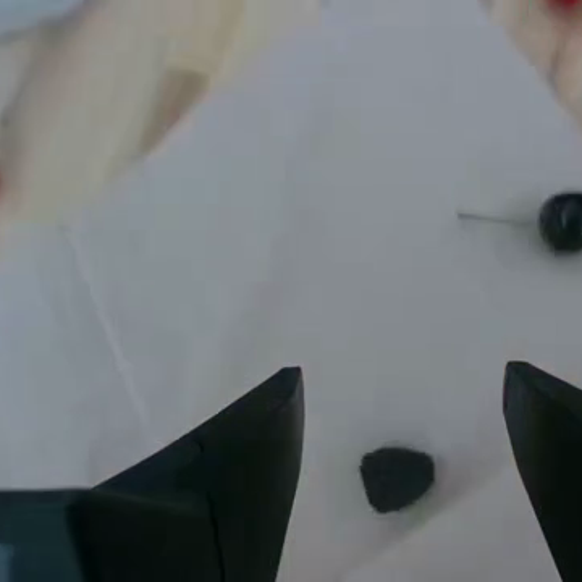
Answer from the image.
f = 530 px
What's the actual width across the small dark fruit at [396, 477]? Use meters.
0.027m
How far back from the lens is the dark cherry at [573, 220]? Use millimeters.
193mm
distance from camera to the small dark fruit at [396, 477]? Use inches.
7.6in
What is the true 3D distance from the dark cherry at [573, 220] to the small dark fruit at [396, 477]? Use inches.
4.6in
